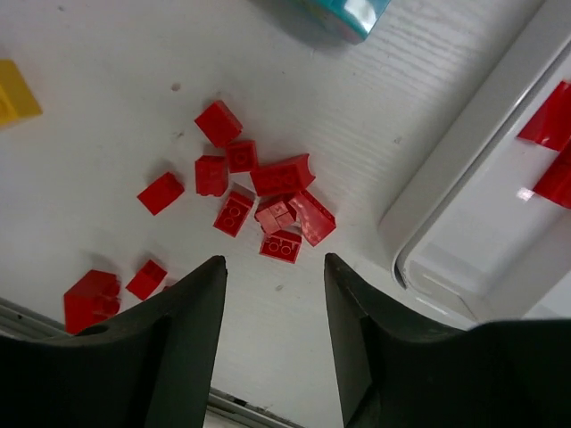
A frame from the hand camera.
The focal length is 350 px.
* **the spot at x=542, y=27 depth estimate (cm):** 15.6
* **viewer distance to the spot at x=497, y=171 (cm):** 19.6
* **the spot at x=330, y=213 range from camera (cm):** 21.8
